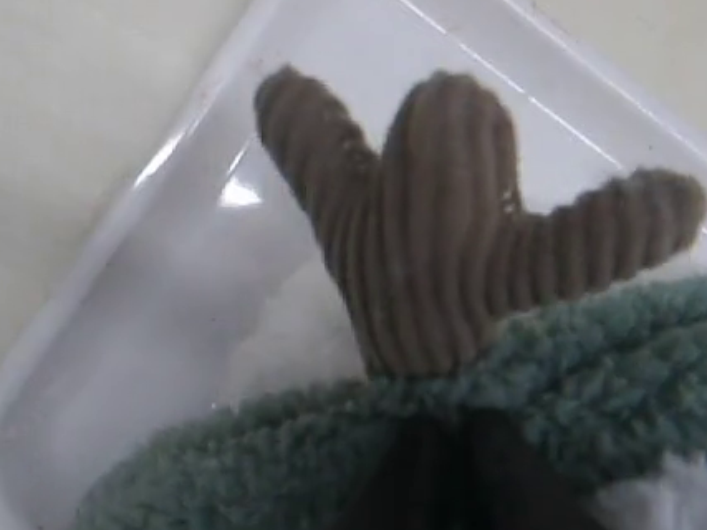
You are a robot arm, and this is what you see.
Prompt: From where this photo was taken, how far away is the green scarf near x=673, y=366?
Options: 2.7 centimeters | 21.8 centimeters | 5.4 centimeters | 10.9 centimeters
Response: 10.9 centimeters

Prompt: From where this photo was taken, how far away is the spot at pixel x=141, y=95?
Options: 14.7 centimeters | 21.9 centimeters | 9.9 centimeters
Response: 21.9 centimeters

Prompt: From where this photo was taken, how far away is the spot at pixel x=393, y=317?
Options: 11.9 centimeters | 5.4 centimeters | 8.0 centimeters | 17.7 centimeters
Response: 11.9 centimeters

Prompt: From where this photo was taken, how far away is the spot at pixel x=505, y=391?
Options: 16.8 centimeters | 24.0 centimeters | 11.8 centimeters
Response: 11.8 centimeters

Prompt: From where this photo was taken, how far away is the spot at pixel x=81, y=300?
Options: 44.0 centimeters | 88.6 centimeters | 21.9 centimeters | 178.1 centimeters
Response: 21.9 centimeters

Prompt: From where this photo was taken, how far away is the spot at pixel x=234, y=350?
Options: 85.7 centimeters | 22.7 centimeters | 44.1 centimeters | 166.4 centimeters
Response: 22.7 centimeters

